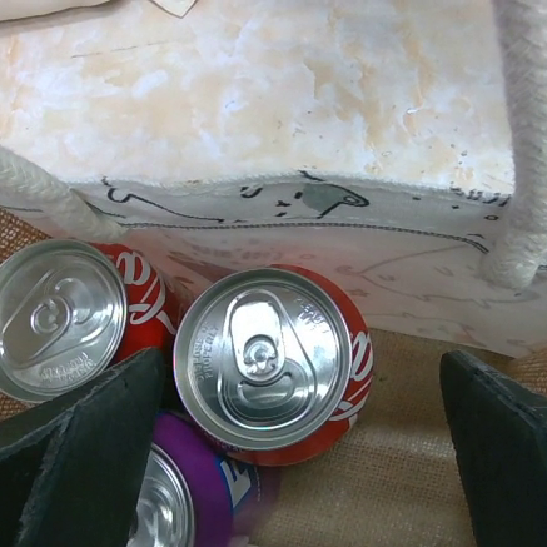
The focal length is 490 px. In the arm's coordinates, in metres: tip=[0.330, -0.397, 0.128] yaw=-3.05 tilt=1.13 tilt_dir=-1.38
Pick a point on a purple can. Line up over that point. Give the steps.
Purple can: pixel (205, 500)
Going straight down, the gripper lands at: (302, 363)
Offset right in the image ≈ -0.030 m
Offset up in the image ≈ -0.039 m
Image right, in the arm's axes = (cos(yaw), sin(yaw)) = (cos(-3.05), sin(-3.05)) = (-0.996, -0.091)
Image up, in the arm's axes = (-sin(yaw), cos(yaw)) = (0.091, -0.996)
Move = offset right * image right + offset up * image up = -0.030 * (-0.996, -0.091) + (-0.039) * (0.091, -0.996) = (0.026, 0.042) m
Goal = tip + move = (0.330, -0.397) + (0.026, 0.042) = (0.356, -0.355) m
Length of the move = sqrt(0.026^2 + 0.042^2) = 0.049 m
Lined up to begin with (within 0.02 m)? 0.049 >= 0.02, so no
